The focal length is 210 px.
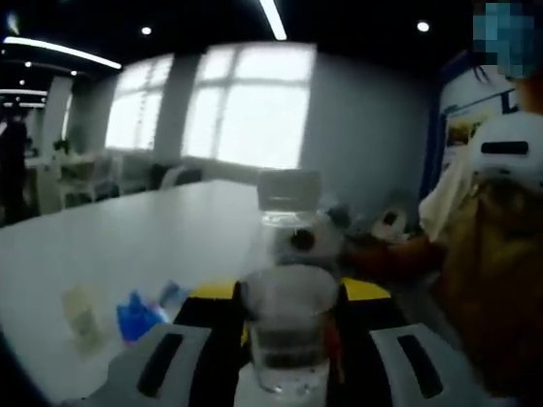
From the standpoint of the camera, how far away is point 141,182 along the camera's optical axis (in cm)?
221.2

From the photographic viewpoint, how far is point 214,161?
269.2 cm

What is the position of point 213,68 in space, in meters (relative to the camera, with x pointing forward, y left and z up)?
(2.451, 0.893, 1.936)

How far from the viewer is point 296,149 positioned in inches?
95.09

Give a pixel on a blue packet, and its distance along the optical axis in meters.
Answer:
[135, 318], 0.272 meters

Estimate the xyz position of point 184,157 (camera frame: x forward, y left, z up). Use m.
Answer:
(2.789, 1.293, 0.650)

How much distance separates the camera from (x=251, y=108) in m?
2.450

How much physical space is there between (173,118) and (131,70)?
1.894 meters

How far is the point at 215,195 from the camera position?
147.7cm

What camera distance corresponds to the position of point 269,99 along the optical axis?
7.786 ft

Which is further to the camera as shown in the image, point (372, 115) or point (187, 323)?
point (372, 115)

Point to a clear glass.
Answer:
[288,327]

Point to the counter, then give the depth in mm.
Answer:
(116,246), 533 mm

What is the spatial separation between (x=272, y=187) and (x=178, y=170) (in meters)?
1.621

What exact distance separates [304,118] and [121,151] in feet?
11.024

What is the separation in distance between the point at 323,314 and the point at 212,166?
110.72 inches

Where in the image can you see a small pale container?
(82, 318)

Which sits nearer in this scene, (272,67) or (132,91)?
(272,67)

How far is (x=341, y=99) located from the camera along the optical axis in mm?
2161

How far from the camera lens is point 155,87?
2.712m

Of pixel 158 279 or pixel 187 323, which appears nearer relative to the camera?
pixel 187 323
